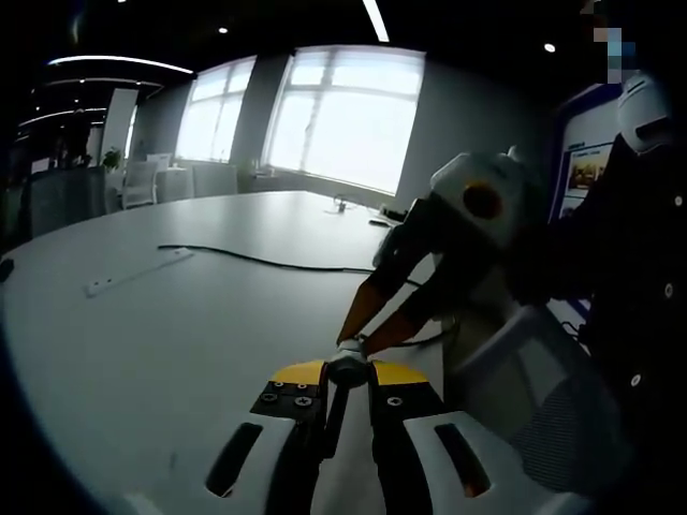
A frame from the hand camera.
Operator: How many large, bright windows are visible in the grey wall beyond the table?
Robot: There are two large, bright windows in the wall.
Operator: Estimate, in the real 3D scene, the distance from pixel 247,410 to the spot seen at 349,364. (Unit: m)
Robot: roughly 0.17 m
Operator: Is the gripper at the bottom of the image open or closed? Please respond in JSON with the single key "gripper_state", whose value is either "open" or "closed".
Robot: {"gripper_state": "closed"}
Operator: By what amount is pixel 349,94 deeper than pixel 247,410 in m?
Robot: Roughly 2.03 m.
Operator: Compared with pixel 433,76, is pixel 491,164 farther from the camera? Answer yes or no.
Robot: No.
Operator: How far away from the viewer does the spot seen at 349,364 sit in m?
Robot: Approximately 0.11 m.
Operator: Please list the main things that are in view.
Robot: White table, dark cable, power strip, windows, chairs, ceiling lights, robot arm, gripper
